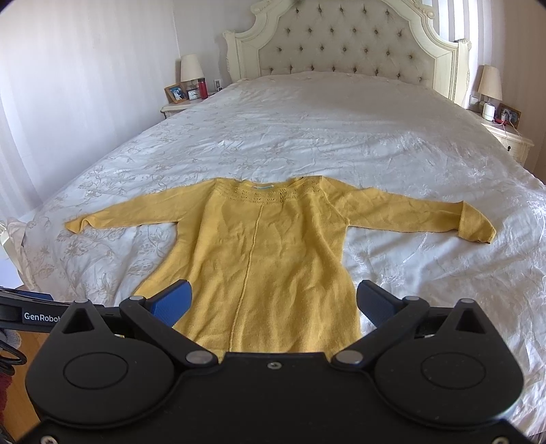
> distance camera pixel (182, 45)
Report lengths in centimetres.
Its depth is about 175.5 cm.
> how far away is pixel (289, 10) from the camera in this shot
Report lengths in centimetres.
That's 132.0 cm.
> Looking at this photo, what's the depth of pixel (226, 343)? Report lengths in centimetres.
About 33.3 cm from the camera.
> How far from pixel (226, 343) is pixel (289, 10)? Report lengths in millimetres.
Roughly 1949 mm.
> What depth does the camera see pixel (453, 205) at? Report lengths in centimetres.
It's about 47.5 cm away.
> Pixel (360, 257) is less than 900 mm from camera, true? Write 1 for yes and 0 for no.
1
